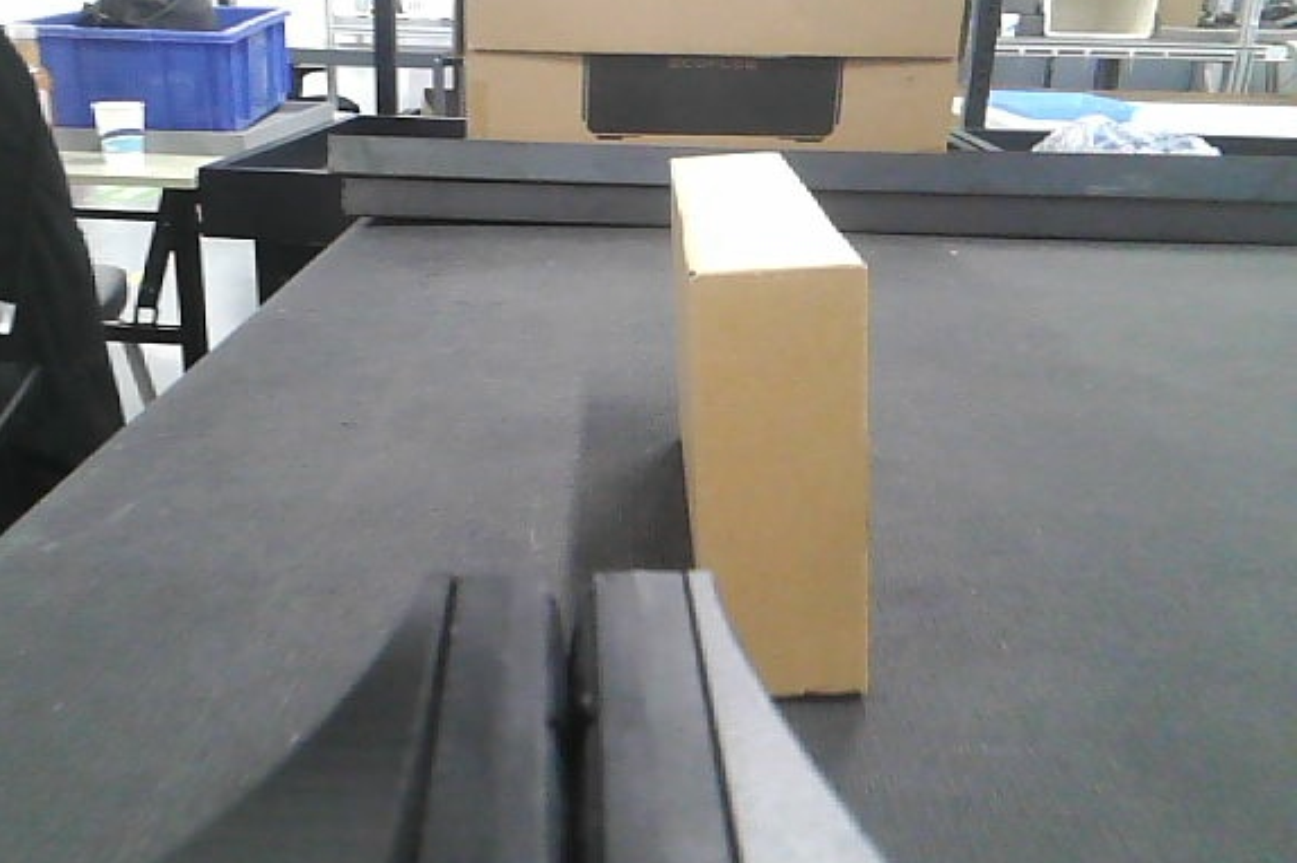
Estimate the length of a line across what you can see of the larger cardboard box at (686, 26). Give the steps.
Physical size ≈ 47.3 cm
Edge pixels: (461, 23), (963, 31)
Apparent size = sqrt((963 - 461)^2 + (31 - 23)^2) = 502 px
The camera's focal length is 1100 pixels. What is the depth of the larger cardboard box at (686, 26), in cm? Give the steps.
Depth = focal length * physical size / apparent size = 1100 * 47.3 / 502 = 103.6 cm
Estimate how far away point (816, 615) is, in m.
0.37
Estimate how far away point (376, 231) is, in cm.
108.7
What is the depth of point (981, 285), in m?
0.90
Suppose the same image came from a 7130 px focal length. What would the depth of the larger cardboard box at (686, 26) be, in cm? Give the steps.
Depth = focal length * physical size / apparent size = 7130 * 47.3 / 502 = 671.8 cm
